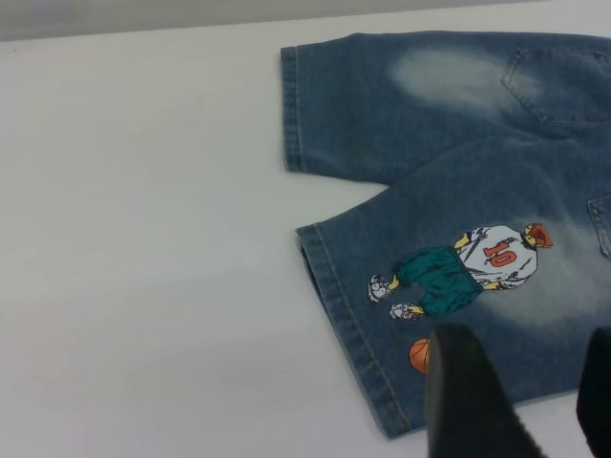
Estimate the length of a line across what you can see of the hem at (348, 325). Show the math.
True span ≈ 19.6 cm
Edge pixels: (302, 227), (399, 434)
Span in pixels = √((399 - 302)² + (434 - 227)²) = 229 px
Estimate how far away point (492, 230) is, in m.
0.518
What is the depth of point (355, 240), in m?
0.520
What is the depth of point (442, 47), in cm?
67.2
